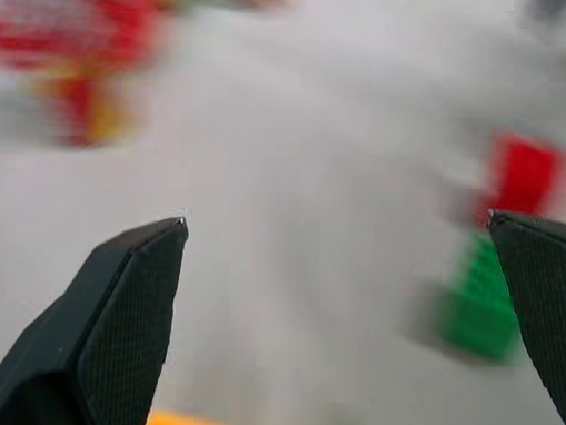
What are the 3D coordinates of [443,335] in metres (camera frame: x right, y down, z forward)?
(0.067, 0.051, 0.180)

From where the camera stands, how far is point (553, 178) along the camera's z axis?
19.7 cm

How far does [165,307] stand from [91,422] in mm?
30

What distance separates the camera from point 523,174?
201mm

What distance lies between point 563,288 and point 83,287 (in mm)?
79

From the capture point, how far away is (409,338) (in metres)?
0.182

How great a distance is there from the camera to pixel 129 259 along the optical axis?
0.237 feet

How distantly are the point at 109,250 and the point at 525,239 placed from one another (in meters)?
0.078

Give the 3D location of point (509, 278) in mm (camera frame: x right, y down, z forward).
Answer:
(50, 15, 94)

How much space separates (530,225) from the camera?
0.276 ft

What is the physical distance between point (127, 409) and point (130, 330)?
1.2cm

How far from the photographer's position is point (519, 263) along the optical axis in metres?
0.088

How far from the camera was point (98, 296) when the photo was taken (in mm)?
66

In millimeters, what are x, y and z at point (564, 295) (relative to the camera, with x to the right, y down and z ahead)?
(48, 14, 73)

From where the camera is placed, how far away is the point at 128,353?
2.81 inches

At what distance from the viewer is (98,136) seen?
0.930ft
